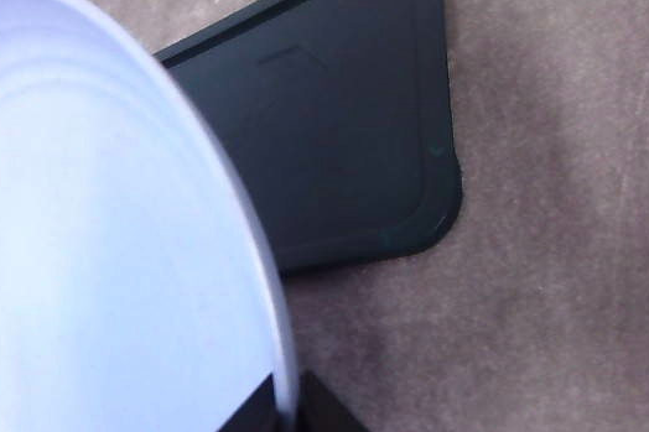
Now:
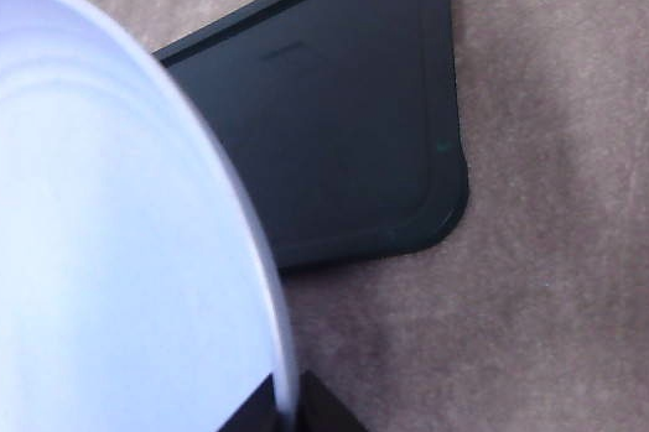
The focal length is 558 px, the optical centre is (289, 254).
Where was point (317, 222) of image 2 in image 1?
[312, 225]
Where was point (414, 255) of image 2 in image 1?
[408, 258]
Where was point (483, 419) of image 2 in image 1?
[477, 421]
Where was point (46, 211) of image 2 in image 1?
[40, 215]
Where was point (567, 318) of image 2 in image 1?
[560, 321]
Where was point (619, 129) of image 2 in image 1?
[611, 133]
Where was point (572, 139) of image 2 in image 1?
[565, 142]
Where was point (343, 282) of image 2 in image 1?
[338, 286]
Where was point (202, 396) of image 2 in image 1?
[196, 400]
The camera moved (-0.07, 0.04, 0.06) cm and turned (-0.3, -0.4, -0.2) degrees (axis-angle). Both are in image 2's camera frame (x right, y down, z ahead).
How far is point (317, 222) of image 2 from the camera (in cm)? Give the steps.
Match in image 1: (312, 225)
Lens distortion: small
Without the rotation = (312, 225) rotated by (0.3, 0.4, 0.2) degrees = (316, 222)
Parallax in x = 316 - 317 = -1 px, too small to triangulate
Estimated depth ~ 25.6 cm
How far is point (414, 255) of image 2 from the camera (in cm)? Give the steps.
Match in image 1: (408, 258)
Lens distortion: small
Without the rotation = (408, 258) rotated by (0.3, 0.4, 0.2) degrees = (412, 256)
Parallax in x = 412 - 414 = -2 px, too small to triangulate
Estimated depth ~ 22.9 cm
